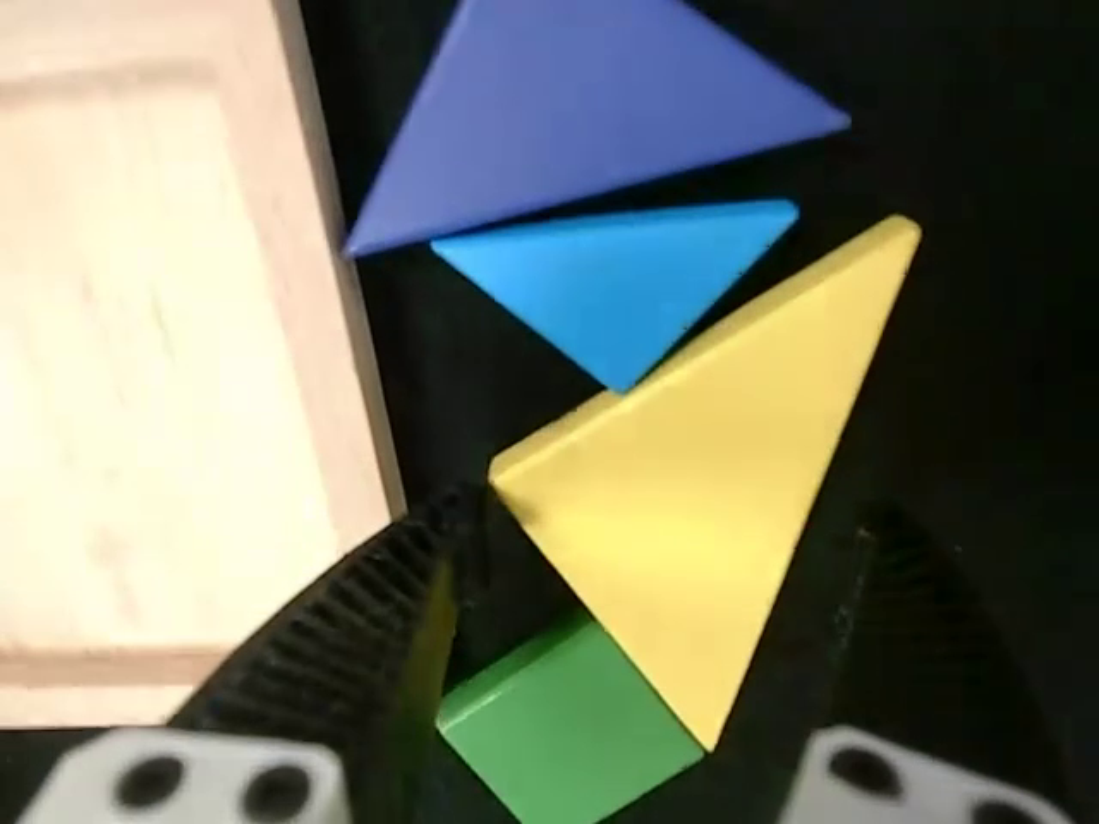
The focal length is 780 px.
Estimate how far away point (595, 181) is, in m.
0.10
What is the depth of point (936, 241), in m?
0.11
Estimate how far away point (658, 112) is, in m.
0.10
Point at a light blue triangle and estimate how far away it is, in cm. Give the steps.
Location: (612, 287)
Edges: (613, 216), (632, 385)
Size in pixels = √((632 − 613)² + (385 − 216)²) = 170 px
Real size ≈ 2.5 cm
Distance from the camera = focal length × real size ÷ size in pixels = 780 × 2.5 ÷ 170 = 11.5 cm
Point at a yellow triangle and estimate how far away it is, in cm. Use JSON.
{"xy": [665, 496], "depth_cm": 12.3}
